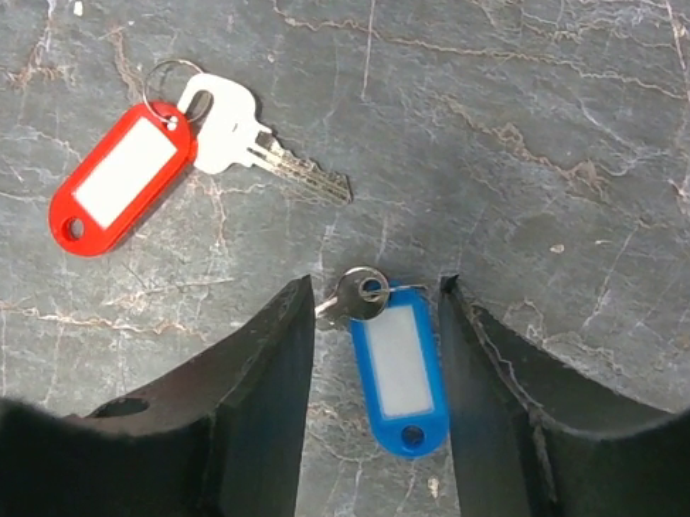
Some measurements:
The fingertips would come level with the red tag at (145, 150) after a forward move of 37 mm.
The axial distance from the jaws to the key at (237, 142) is 40 mm.
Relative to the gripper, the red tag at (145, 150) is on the left.
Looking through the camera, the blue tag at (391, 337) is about 167 mm away.
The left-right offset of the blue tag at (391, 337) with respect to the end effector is 4 mm to the right.
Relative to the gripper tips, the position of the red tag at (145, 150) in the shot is higher.
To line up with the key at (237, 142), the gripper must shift left.
